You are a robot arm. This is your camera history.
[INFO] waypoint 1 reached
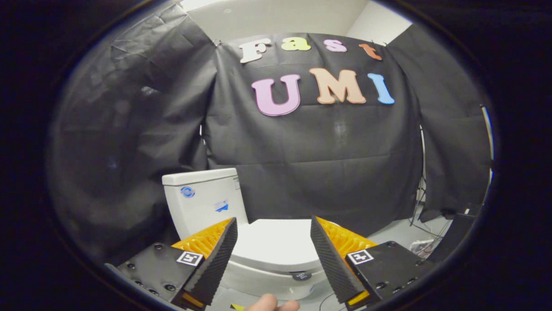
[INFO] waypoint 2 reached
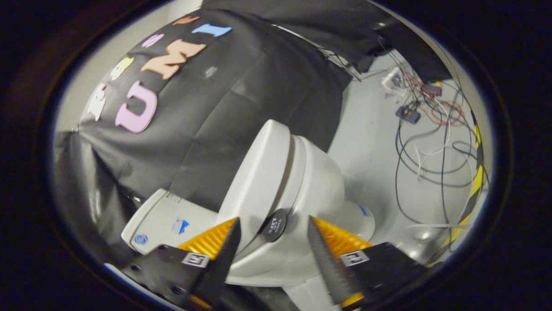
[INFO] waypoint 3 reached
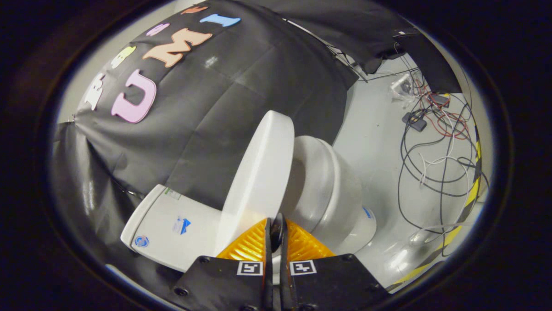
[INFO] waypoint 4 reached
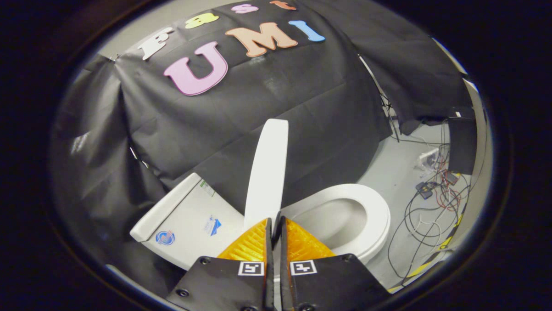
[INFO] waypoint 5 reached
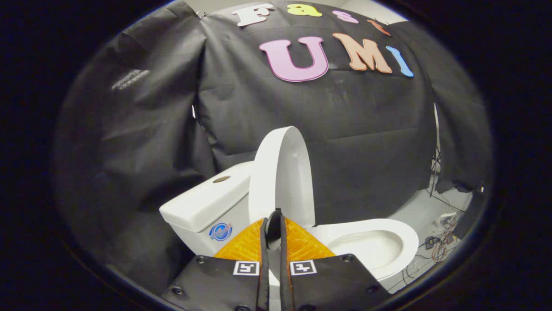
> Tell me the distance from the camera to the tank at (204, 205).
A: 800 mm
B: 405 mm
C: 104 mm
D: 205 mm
D
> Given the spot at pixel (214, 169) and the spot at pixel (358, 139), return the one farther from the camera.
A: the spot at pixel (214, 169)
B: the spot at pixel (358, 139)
B
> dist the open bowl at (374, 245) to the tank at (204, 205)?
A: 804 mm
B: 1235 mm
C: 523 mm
C
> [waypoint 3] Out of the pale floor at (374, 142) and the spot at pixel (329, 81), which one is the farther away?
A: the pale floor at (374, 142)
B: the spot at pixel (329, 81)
B
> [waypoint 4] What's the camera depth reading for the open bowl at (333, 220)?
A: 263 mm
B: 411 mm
B
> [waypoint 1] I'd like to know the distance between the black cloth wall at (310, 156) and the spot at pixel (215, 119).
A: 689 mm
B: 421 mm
A
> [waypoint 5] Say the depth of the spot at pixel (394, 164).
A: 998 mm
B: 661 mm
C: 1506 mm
B
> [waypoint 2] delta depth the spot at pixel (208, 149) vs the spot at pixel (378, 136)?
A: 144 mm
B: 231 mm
A
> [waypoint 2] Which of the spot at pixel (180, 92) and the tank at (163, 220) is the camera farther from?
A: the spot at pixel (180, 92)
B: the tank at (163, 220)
A
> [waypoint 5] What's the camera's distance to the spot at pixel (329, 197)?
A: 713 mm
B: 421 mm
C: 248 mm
A
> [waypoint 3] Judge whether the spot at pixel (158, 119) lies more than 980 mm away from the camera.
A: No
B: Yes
A
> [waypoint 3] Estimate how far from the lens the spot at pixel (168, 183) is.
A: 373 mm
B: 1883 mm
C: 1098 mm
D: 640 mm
D
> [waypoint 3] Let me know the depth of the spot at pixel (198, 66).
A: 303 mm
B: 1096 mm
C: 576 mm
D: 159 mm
C
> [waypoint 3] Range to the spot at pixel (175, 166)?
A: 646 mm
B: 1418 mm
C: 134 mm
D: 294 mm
A
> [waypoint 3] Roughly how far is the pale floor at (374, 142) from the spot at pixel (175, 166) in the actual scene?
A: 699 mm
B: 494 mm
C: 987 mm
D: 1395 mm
C
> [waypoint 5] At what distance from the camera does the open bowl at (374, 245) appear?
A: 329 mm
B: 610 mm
A
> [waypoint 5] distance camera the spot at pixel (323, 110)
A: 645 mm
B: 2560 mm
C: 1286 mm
A
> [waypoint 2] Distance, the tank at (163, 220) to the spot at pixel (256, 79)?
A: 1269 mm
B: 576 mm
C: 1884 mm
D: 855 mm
D
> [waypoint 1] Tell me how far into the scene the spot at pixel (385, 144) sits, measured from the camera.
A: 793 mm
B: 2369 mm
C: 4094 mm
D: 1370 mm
A
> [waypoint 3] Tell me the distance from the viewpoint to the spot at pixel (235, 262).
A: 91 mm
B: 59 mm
B
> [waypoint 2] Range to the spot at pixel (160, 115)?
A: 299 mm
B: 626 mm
B
